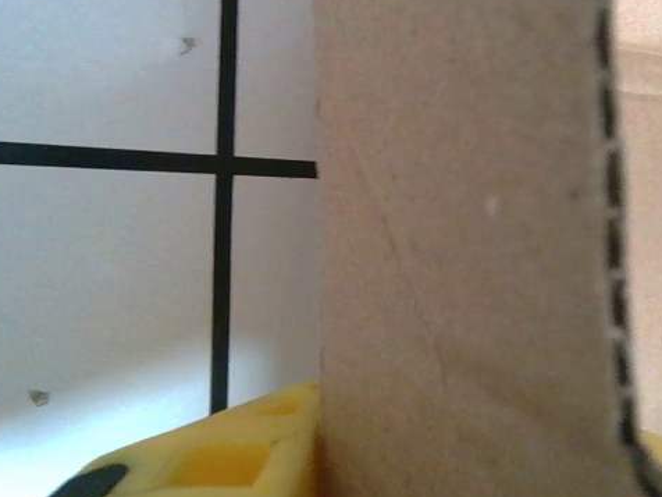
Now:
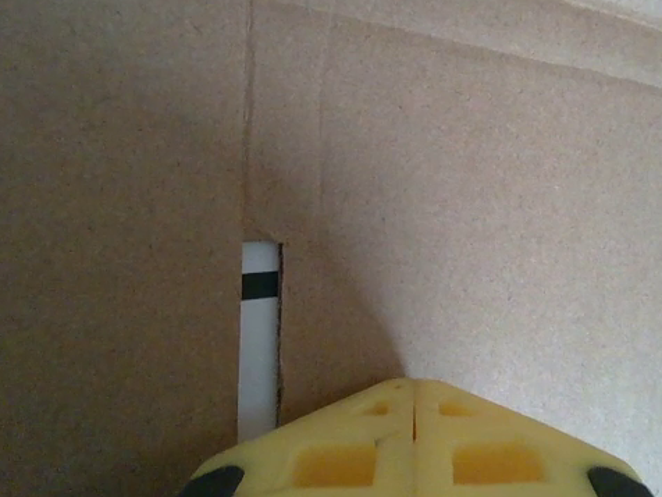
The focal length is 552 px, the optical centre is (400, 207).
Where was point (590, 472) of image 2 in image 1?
on the gripper
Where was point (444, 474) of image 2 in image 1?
on the gripper
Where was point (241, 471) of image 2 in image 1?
on the gripper
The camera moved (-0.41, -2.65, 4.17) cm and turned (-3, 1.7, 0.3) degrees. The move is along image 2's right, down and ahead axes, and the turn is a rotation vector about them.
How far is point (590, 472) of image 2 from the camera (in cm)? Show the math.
Same point in image 1: it moves with the camera, so can't triangulate
Depth ≈ 6.3 cm
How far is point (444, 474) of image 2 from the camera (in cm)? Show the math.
Same point in image 1: it moves with the camera, so can't triangulate
Depth ≈ 6.3 cm
